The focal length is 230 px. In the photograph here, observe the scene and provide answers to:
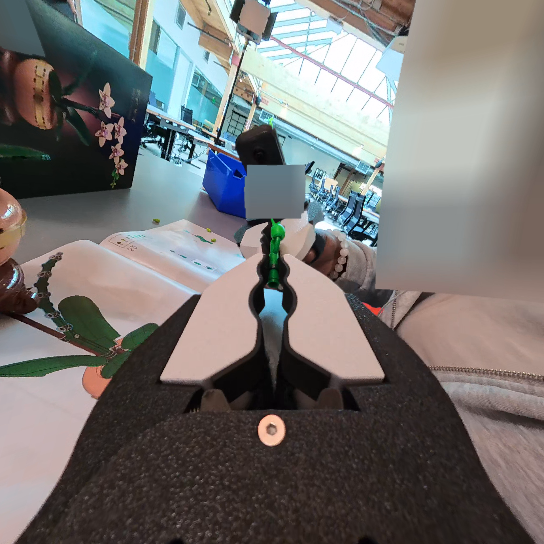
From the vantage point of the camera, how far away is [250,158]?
0.239m

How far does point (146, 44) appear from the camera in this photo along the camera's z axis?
3564 millimetres

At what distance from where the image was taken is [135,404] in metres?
0.058

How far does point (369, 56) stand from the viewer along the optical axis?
4321mm

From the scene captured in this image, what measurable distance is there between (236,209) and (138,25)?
488.8 cm

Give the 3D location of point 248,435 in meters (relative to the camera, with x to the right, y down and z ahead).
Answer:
(-0.005, 0.035, 0.049)

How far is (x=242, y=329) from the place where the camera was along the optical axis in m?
0.079

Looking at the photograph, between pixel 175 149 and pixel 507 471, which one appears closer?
pixel 507 471

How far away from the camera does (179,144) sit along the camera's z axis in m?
4.561

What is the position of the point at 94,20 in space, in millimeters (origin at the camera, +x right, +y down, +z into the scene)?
(-2947, -4179, 3789)

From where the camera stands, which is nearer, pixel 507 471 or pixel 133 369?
pixel 133 369

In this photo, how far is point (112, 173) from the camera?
37.7 cm

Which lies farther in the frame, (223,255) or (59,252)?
(223,255)

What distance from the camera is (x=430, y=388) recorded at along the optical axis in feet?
0.199

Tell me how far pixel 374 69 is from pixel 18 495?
21.427 feet

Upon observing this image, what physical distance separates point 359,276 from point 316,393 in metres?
0.254

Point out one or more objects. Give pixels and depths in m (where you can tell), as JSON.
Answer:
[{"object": "slim green lego stem", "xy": [272, 259]}, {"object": "grey table", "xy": [164, 198], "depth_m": 0.474}, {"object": "dark set box", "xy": [69, 117], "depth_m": 0.272}, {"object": "blue bin", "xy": [225, 186], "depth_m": 0.520}, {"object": "open instruction booklet", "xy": [123, 278], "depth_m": 0.211}]

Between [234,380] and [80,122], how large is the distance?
0.387 m
